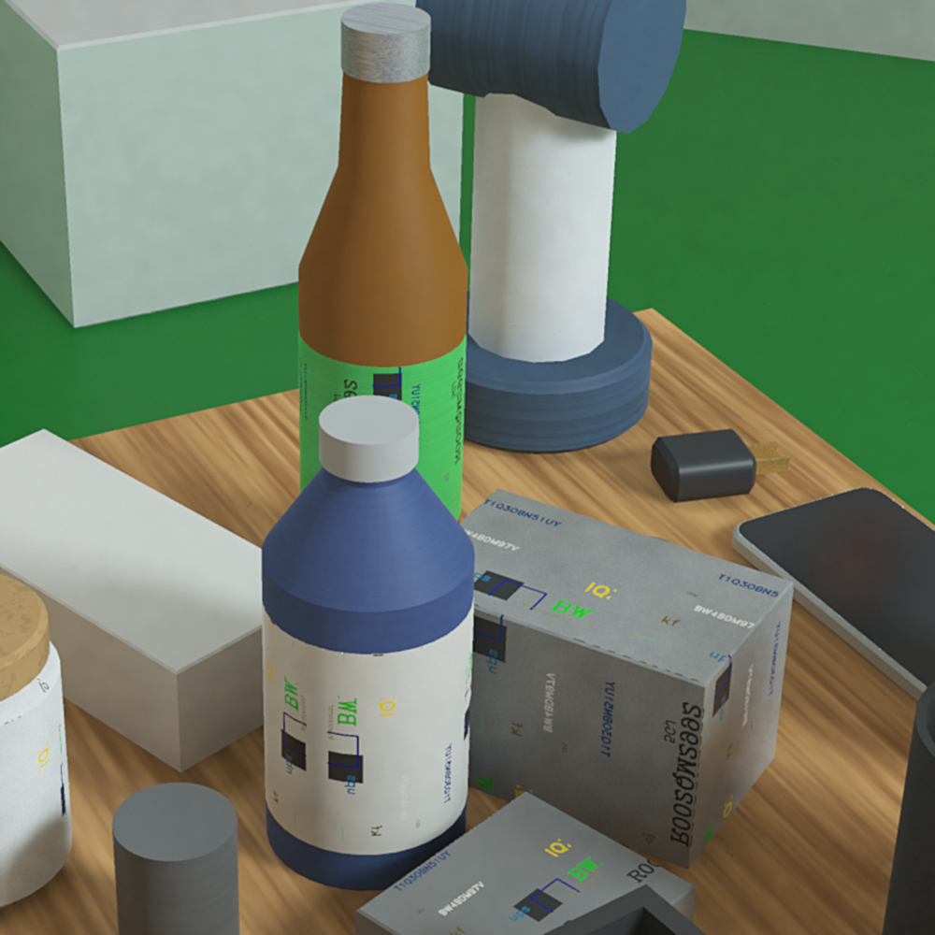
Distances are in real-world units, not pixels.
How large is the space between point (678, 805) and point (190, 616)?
18.1cm

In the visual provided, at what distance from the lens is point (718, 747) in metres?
0.779

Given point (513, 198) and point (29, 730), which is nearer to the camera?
point (29, 730)

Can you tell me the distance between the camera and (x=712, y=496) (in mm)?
984

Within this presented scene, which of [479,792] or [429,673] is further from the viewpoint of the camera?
[479,792]

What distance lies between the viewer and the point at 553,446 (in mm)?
1011

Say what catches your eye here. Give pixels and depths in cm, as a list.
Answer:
- plug (711, 465): 97.8 cm

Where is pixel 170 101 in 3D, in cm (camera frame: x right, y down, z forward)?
(-33.1, -40.8, 268.7)

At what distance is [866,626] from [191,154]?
1.936 meters

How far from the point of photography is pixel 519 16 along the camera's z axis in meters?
0.932

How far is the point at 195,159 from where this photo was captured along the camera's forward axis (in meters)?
2.736

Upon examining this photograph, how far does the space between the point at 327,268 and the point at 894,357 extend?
6.582 feet

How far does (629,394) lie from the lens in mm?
1019

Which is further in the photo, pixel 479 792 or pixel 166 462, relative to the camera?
pixel 166 462

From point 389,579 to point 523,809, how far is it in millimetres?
99

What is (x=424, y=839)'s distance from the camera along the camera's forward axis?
77.1 centimetres

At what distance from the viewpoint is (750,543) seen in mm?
945

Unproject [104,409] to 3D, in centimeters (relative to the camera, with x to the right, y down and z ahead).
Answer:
(-39.3, -6.2, 260.7)
